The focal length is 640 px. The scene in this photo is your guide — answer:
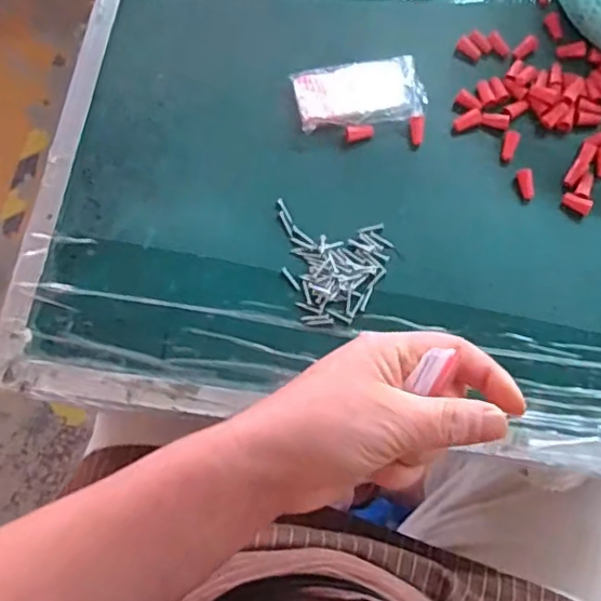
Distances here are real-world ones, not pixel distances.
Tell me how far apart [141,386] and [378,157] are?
253mm

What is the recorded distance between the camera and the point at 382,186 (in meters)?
0.500

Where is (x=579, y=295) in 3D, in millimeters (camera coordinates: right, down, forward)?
(215, -4, 476)

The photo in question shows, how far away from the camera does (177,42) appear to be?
53.4 cm

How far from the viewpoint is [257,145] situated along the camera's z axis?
509 millimetres

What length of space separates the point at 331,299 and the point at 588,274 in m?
0.202

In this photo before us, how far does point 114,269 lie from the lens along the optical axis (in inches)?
19.36

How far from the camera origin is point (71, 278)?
0.493 m

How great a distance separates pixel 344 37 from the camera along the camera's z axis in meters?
0.529

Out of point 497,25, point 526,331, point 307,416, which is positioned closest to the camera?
point 307,416

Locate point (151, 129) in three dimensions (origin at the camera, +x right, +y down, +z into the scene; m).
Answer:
(-0.121, -0.140, 0.518)

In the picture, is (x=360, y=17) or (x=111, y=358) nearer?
(x=111, y=358)

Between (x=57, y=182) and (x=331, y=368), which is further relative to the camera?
(x=57, y=182)

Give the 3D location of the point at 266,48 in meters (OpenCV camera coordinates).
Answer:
(-0.029, -0.212, 0.523)

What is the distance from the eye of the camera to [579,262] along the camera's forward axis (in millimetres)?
485

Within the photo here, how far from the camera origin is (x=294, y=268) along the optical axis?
0.484 meters

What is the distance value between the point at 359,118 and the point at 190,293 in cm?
19.4

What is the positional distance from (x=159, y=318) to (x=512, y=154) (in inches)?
12.20

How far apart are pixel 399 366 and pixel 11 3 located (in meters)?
1.396

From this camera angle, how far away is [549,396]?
0.462m

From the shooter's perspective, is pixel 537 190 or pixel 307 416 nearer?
pixel 307 416

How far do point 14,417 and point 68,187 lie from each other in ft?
2.799

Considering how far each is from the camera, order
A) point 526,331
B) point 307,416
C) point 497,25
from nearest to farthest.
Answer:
point 307,416, point 526,331, point 497,25
